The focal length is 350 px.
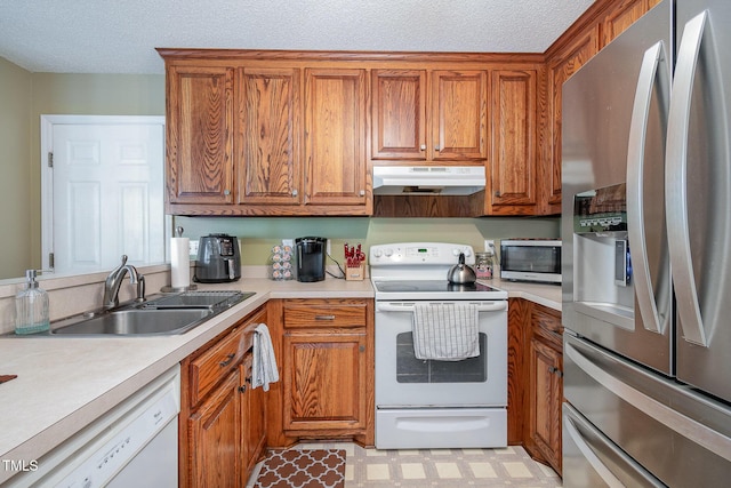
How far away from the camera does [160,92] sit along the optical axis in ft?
8.16

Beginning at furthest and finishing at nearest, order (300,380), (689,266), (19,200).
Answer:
(19,200) → (300,380) → (689,266)

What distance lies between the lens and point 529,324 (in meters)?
1.88

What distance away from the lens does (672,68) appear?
77 centimetres

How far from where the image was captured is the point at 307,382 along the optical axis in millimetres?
1910

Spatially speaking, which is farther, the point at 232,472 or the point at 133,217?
the point at 133,217

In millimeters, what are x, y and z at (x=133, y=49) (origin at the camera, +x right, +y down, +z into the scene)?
(-1412, -1180, 2129)

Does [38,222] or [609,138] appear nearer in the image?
[609,138]

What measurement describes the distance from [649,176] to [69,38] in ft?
9.33

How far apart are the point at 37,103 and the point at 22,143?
308 mm

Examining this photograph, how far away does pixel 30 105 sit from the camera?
8.02 feet

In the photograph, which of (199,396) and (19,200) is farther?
(19,200)

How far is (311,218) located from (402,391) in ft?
4.24

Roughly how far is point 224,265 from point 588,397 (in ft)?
6.49

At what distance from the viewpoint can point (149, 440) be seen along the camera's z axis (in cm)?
81

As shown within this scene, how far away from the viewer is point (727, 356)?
66 cm

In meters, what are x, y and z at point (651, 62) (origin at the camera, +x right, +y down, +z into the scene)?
(0.65, -0.41, 0.79)

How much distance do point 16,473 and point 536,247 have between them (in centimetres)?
224

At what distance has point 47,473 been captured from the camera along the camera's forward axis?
553 mm

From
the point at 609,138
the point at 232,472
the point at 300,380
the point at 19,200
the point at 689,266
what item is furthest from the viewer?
the point at 19,200

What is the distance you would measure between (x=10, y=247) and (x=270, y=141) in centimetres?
190

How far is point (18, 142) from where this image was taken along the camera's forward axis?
2.37 m

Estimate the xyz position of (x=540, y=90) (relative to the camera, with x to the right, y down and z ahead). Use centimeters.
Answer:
(110, -96, 220)
